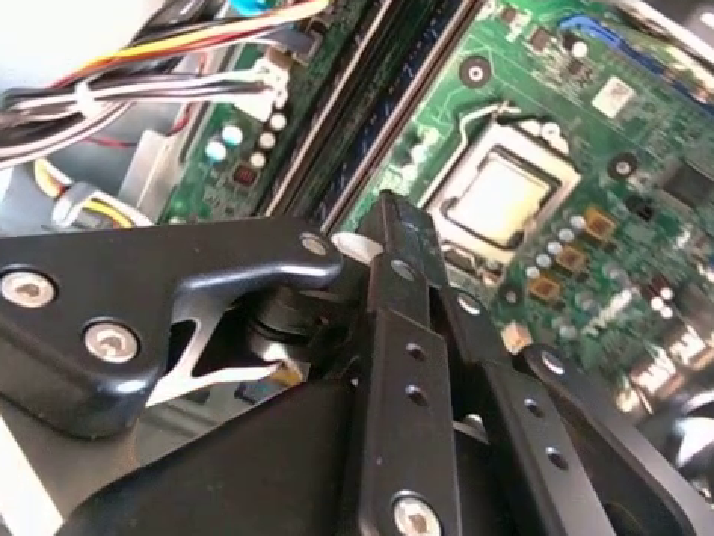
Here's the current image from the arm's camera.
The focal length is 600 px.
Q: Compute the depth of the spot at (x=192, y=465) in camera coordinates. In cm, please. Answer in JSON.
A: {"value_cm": 6.7}
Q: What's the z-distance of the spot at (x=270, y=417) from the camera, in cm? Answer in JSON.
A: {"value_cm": 7.9}
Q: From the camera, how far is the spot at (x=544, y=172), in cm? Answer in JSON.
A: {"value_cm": 24.3}
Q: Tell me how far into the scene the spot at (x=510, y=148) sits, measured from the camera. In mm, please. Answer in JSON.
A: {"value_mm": 237}
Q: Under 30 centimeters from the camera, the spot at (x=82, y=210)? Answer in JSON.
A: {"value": true}
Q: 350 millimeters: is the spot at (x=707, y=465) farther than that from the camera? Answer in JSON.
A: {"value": false}
